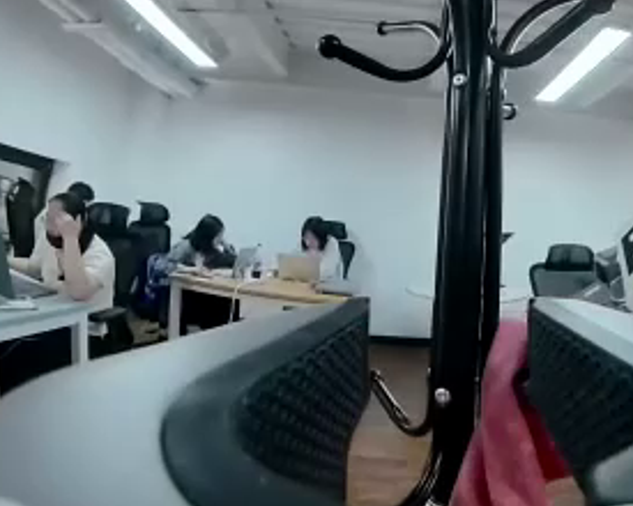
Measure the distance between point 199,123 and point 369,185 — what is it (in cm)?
205.0

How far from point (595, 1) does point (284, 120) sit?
3.670 meters

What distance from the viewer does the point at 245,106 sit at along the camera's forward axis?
3.680 meters

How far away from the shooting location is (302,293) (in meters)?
2.264

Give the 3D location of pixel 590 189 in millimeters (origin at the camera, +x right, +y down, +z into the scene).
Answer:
(2629, -471, 2678)

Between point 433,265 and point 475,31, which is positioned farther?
point 433,265

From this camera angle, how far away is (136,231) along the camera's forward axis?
2614 mm

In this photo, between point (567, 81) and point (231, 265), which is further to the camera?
point (231, 265)

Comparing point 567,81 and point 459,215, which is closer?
point 459,215

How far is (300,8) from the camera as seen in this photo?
8.575ft

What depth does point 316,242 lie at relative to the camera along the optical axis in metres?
2.871

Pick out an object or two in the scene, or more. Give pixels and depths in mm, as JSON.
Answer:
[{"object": "pole", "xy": [466, 205], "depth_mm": 241}]

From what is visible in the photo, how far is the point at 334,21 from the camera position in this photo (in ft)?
8.958

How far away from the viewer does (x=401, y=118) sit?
3.196 m

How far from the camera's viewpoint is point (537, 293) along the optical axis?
1.904 meters

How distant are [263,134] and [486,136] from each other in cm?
363.9

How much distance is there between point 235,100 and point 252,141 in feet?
1.751

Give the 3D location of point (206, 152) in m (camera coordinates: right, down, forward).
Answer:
(-1.224, -1.007, 3.822)
